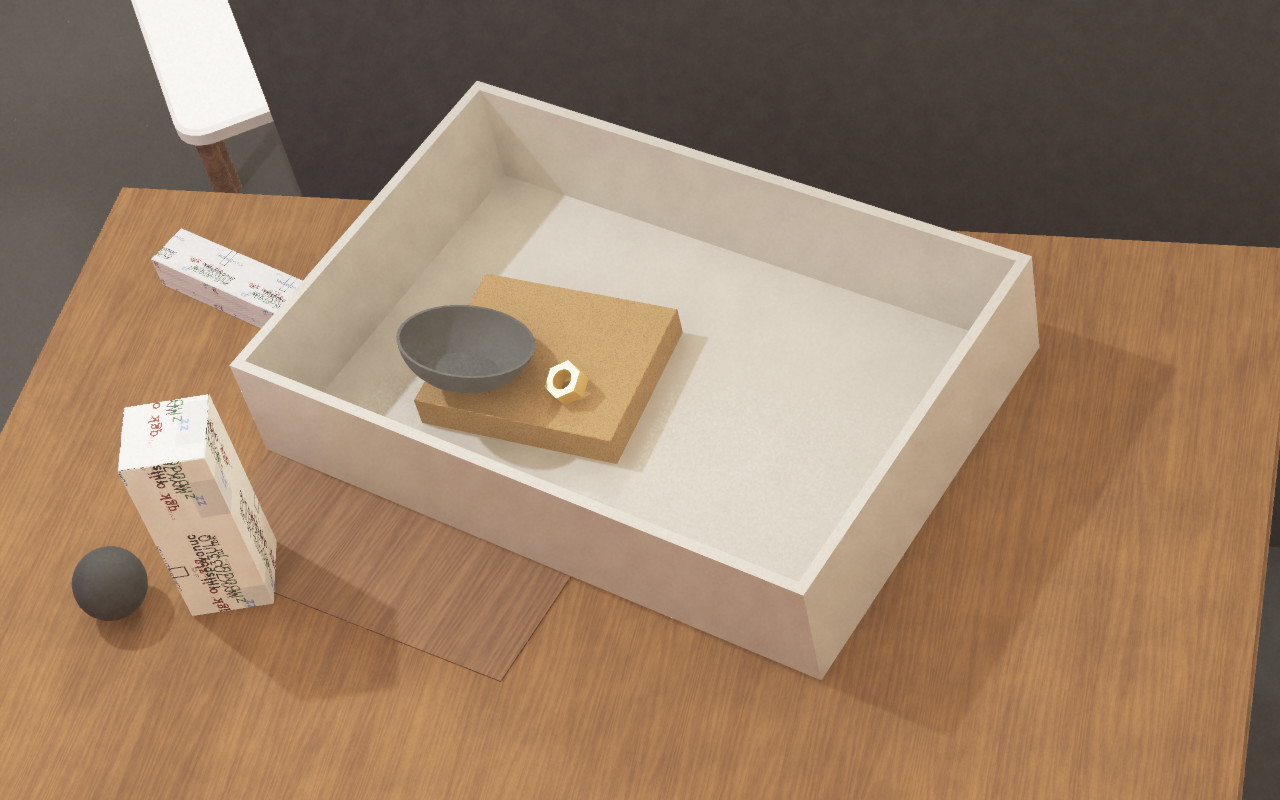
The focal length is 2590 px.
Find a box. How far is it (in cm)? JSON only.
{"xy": [198, 504], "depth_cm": 218.6}
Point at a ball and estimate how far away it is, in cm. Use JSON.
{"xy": [109, 583], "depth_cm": 227.1}
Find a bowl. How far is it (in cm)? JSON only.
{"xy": [465, 347], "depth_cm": 239.9}
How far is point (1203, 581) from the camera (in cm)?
214.4
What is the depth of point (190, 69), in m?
3.49
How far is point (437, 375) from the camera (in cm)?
230.1
